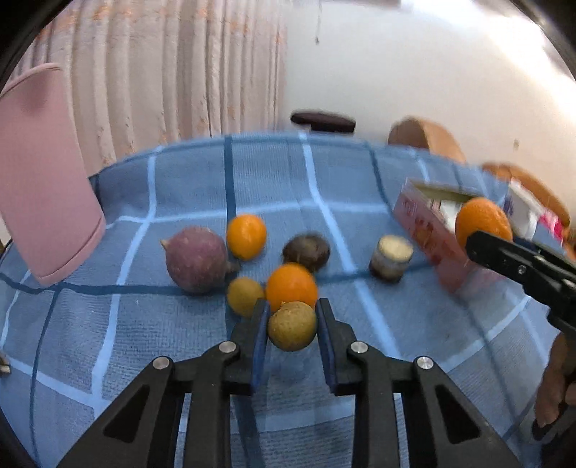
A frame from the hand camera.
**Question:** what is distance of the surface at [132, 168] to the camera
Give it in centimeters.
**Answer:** 22.6 centimeters

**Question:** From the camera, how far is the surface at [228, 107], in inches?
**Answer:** 50.5 inches

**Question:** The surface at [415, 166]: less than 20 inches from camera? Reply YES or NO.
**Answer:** YES

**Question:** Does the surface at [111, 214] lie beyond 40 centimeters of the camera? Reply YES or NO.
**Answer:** NO

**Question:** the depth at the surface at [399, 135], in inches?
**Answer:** 59.0 inches

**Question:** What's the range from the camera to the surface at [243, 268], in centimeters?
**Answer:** 18.4 centimeters

